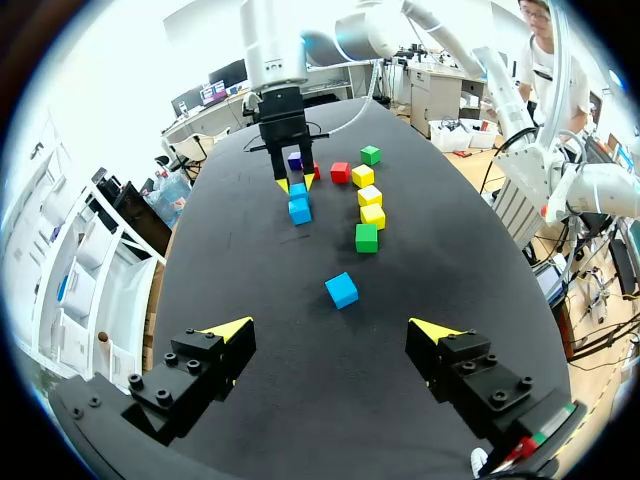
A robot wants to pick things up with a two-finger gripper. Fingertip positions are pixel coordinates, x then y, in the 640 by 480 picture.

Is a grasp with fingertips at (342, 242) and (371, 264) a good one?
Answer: No

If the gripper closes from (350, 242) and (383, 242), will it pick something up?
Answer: Yes

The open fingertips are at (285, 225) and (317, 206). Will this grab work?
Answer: Yes

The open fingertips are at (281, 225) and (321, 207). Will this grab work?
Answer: Yes

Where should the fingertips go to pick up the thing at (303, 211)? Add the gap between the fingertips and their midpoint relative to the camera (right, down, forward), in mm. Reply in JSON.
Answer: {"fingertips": [[287, 218], [315, 210]], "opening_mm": 51, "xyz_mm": [-49, -53, 363]}

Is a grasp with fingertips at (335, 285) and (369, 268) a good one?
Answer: No

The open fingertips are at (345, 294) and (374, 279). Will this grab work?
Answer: No

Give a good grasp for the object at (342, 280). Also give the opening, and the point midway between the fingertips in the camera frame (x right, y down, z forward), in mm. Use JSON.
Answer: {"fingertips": [[325, 303], [361, 285]], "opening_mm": 52, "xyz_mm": [18, 64, 267]}

